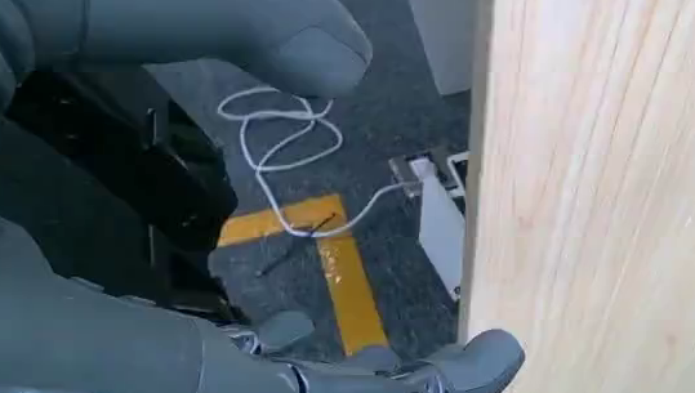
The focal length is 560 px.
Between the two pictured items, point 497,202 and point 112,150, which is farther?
point 112,150

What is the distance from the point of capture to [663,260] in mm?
372

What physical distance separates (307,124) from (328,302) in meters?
0.506

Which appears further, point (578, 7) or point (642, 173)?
point (642, 173)

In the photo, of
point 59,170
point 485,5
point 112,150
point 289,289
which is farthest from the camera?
point 289,289

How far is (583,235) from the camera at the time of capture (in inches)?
12.90

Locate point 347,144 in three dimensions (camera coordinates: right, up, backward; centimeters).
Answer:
(0.1, 11.2, -122.1)

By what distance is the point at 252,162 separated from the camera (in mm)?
1198

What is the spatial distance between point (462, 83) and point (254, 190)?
1.854ft

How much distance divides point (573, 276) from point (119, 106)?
325 millimetres

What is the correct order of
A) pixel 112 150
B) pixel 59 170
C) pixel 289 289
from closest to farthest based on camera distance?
1. pixel 59 170
2. pixel 112 150
3. pixel 289 289

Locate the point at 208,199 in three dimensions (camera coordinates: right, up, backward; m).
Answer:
(-0.112, -0.002, -0.458)

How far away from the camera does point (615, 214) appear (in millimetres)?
323

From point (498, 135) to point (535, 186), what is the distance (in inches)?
1.87

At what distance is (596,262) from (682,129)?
0.103 metres

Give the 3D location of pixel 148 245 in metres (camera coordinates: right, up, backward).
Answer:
(-0.115, -0.029, -0.330)

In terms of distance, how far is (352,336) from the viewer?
87.5 cm

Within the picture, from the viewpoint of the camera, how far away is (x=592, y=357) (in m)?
0.445

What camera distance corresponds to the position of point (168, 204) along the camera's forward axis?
0.447m

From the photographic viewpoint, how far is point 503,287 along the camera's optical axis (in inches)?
13.55

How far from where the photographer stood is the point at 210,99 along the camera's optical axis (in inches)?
54.52

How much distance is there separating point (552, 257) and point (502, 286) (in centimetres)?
3.6

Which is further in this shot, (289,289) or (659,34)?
(289,289)
